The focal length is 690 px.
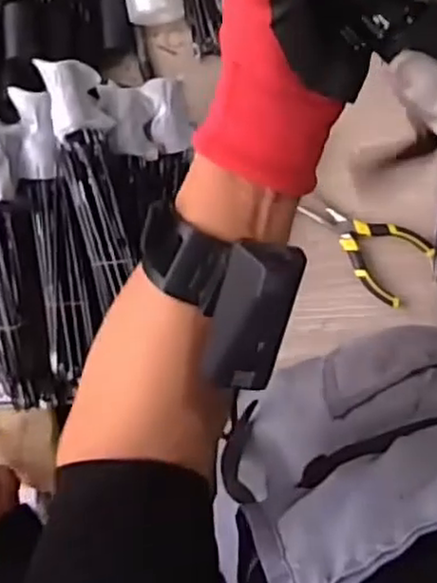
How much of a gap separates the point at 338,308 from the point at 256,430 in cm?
26.4

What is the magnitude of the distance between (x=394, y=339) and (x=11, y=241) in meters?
0.385

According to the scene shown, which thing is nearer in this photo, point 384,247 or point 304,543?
point 304,543

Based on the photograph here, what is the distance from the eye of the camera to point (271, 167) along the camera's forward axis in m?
0.307

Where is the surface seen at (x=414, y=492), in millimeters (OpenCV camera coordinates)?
(82, 82, 289)

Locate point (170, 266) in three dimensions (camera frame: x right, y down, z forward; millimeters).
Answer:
(-21, -13, 329)

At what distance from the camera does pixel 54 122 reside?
2.200 feet

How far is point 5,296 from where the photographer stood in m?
0.695

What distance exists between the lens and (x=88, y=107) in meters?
0.676

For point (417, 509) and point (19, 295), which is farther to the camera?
point (19, 295)

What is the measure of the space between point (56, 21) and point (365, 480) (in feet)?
1.992

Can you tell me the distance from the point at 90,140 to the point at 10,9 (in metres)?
0.170

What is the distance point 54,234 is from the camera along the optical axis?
0.694m

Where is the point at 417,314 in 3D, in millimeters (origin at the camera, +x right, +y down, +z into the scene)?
(216, 25, 734)

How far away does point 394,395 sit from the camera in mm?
444

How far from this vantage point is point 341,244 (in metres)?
0.745

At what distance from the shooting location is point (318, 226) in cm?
75.5

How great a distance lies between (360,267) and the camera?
0.741 m

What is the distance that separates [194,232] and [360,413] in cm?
19.6

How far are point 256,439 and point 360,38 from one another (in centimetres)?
32.9
